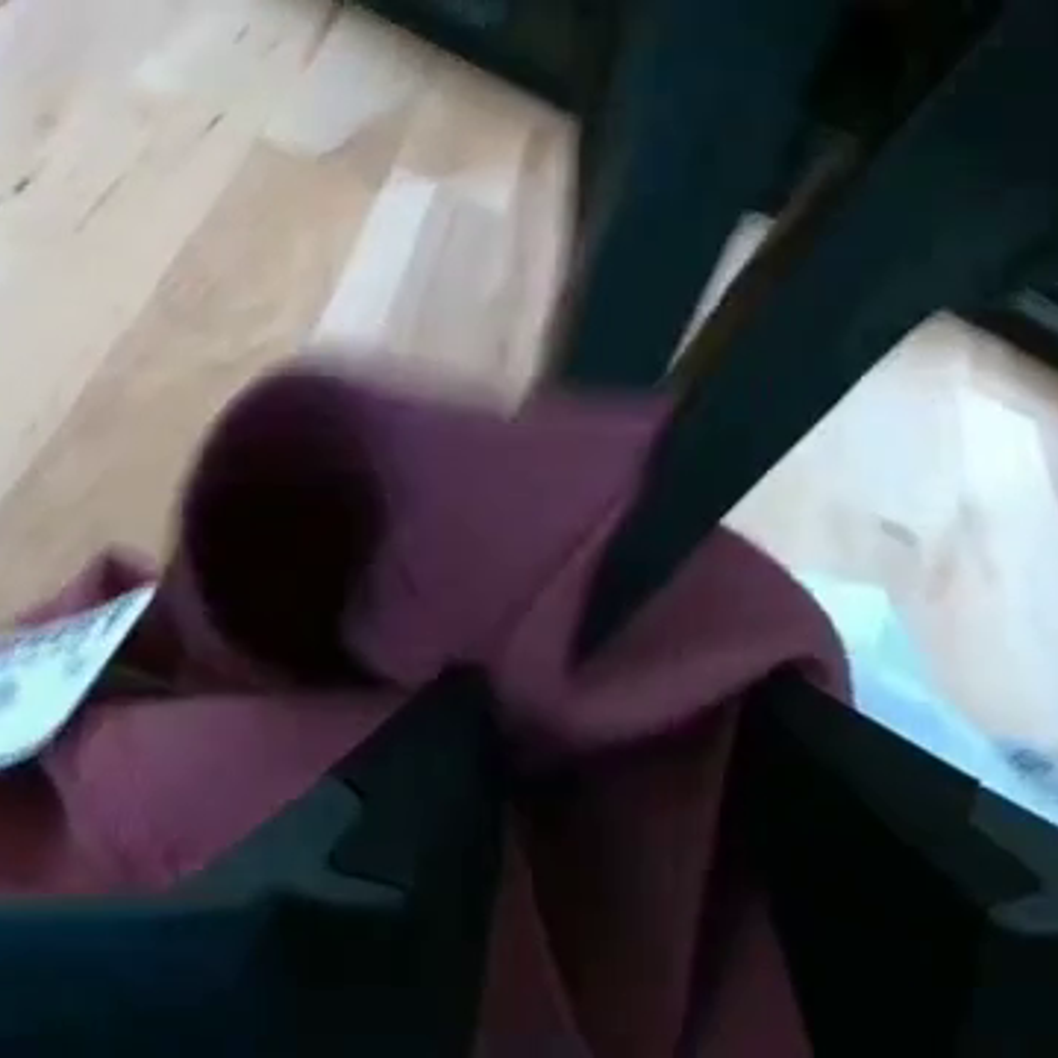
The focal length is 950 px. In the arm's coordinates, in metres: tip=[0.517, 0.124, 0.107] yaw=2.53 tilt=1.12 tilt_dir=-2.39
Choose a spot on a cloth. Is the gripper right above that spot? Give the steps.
Cloth: at (398, 515)
Where the gripper would land: (629, 695)
Gap right in the picture ≈ -0.031 m
Gap up in the picture ≈ 0.005 m
Picture right, in the arm's axes = (cos(yaw), sin(yaw)) = (cos(2.53), sin(2.53)) = (-0.819, 0.574)
Picture up, in the arm's axes = (-sin(yaw), cos(yaw)) = (-0.574, -0.819)
Move = gap right × picture right + gap up × picture up = -0.031 × (-0.819, 0.574) + 0.005 × (-0.574, -0.819) = (0.023, -0.022) m
New position = tip + move = (0.517, 0.124) + (0.023, -0.022) = (0.540, 0.102) m
Length of the move = √(0.023² + (-0.022)²) = 0.032 m
Lined up (within 0.02 m)? 0.032 ≥ 0.02, so no
